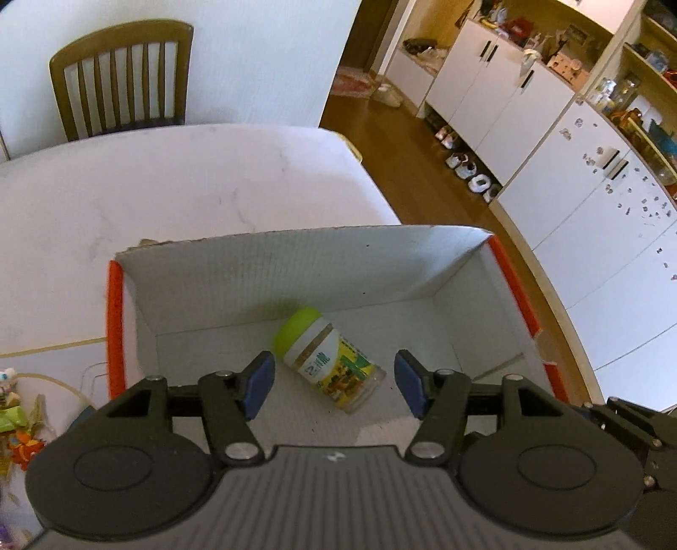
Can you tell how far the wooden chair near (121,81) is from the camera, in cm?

67.0 centimeters

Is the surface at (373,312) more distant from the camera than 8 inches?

yes

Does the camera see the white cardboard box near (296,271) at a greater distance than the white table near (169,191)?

no

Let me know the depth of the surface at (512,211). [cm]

168.6 centimeters

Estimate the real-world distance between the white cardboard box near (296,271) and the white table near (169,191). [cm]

20.3 centimeters

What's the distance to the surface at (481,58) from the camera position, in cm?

152.5 centimeters

